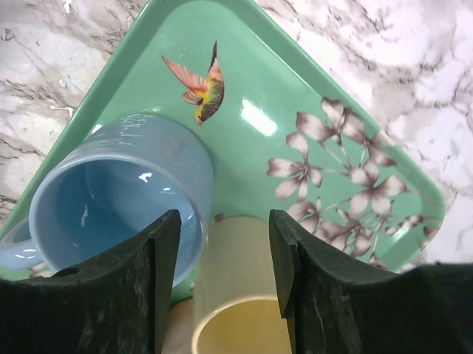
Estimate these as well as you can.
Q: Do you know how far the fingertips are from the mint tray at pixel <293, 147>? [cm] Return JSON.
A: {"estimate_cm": 11.2}
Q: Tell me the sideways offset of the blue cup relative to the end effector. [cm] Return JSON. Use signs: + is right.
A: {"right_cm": -4.2}
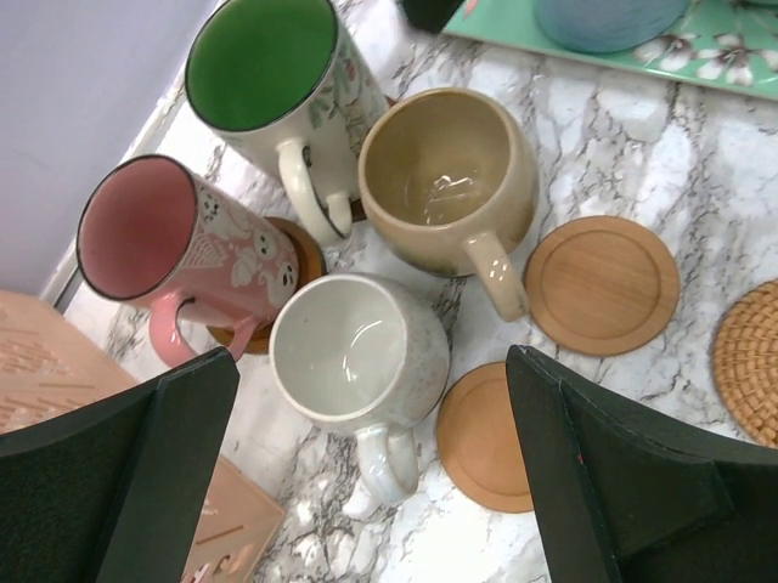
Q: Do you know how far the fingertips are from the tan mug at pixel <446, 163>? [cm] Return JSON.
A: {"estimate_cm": 20.2}
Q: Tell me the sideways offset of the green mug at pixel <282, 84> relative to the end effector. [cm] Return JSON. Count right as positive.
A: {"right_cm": -7.1}
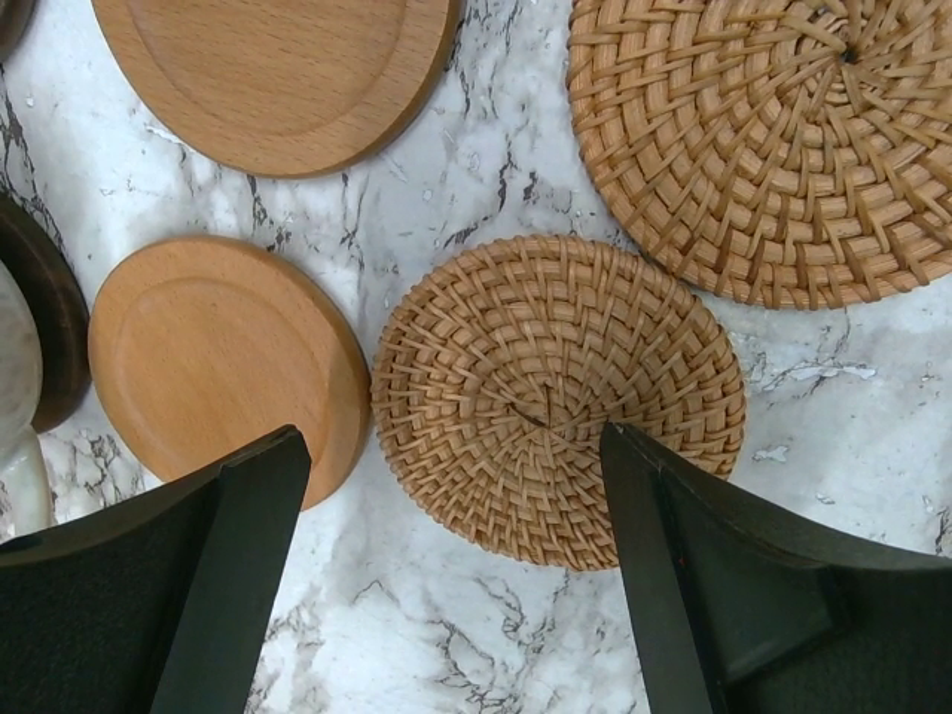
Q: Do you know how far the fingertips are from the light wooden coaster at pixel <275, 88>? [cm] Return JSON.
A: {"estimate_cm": 9.4}
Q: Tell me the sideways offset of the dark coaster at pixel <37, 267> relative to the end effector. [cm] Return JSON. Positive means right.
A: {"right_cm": -12.1}
